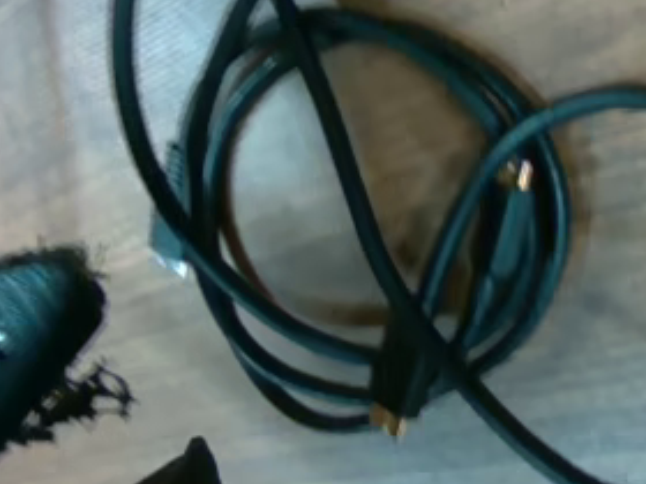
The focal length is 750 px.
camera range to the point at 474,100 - 7 inches
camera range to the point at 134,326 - 11 inches
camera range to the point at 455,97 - 7 inches
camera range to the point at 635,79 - 6 inches
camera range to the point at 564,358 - 8 inches
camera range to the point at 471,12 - 7 inches
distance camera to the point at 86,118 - 10 inches
